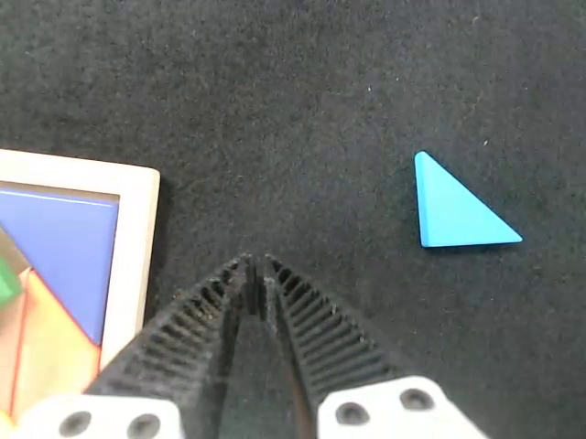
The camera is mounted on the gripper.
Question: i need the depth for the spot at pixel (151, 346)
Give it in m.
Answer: 0.091 meters

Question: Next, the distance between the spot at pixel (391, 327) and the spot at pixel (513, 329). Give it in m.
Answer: 0.046 meters

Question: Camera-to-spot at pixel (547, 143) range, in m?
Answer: 0.159 meters

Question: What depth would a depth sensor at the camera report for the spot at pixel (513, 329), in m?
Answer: 0.156 meters

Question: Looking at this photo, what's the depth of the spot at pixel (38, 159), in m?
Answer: 0.143 meters

